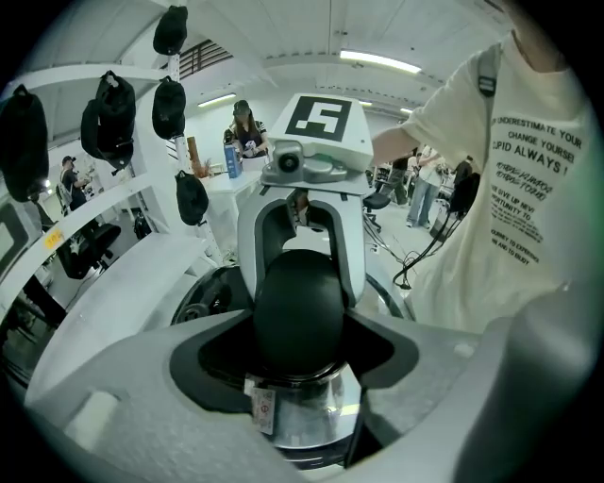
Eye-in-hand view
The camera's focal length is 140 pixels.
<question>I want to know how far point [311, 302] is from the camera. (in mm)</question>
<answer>95 millimeters, roughly.</answer>
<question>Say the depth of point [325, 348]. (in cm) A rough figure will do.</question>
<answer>Somewhere near 8 centimeters.</answer>
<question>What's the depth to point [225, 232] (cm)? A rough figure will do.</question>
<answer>Its depth is about 182 centimeters.</answer>
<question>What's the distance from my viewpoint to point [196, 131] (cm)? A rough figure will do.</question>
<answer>Looks like 301 centimeters.</answer>
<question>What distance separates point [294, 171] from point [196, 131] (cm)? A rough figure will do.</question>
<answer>Approximately 513 centimeters.</answer>
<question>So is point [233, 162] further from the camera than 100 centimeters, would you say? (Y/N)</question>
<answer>Y</answer>
